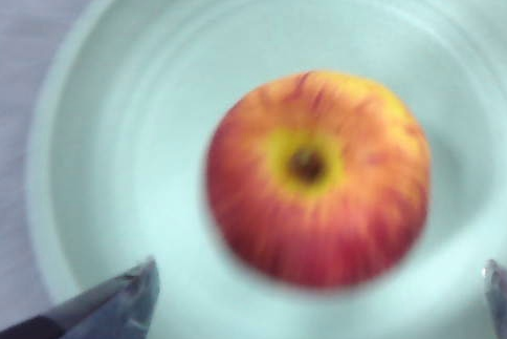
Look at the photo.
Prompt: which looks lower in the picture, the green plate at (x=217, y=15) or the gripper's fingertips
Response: the gripper's fingertips

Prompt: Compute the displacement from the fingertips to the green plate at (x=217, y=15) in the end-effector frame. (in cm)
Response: left 4.6, up 6.6, forward 10.3

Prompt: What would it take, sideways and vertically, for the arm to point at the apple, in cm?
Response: left 0.2, up 3.2

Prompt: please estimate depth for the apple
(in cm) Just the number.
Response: 12.2

